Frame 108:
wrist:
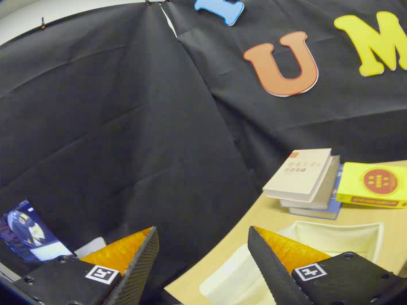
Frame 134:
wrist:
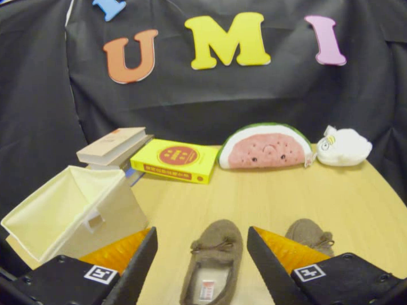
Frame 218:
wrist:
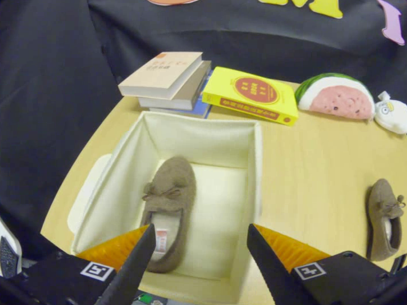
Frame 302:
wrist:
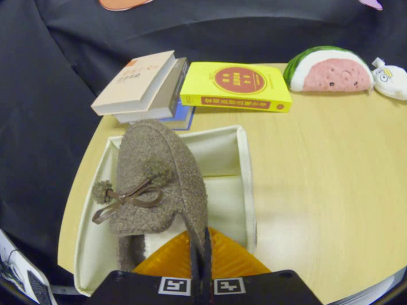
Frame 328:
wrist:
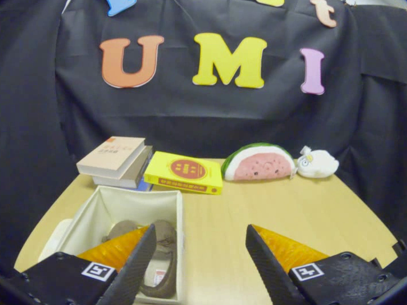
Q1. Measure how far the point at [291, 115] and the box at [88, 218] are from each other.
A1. 103.4 centimetres

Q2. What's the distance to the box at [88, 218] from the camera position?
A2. 29.0 centimetres

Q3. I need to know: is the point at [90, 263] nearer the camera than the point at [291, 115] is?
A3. Yes

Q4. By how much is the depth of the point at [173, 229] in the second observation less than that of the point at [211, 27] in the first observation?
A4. 43.5 centimetres

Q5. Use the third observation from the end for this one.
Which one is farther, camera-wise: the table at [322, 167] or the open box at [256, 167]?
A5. The table

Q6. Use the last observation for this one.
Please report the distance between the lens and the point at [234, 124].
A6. 92.8 centimetres

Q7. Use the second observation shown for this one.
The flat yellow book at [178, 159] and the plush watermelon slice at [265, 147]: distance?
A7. 27.6 centimetres

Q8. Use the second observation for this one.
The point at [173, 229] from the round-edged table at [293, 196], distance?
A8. 31.9 centimetres

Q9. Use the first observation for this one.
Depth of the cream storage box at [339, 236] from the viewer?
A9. 26.2 centimetres

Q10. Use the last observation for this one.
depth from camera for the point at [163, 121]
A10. 89.8 centimetres

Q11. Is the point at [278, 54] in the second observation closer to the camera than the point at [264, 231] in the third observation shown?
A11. No

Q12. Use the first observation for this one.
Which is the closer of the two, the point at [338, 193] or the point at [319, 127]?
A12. The point at [338, 193]

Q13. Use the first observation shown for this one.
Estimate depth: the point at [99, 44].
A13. 69.1 centimetres

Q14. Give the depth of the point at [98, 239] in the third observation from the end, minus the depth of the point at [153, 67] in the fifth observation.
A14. -60.8 centimetres

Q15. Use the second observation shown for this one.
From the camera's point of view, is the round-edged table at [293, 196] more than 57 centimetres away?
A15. No

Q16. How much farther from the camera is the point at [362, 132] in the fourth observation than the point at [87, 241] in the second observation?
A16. 13.2 centimetres

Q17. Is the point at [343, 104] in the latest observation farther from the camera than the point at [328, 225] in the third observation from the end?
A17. Yes

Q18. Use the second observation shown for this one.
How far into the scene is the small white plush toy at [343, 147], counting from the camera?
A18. 47.2 centimetres

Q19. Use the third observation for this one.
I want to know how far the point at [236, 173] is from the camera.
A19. 36.6 centimetres

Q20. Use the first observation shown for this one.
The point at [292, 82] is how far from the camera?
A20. 72.1 centimetres

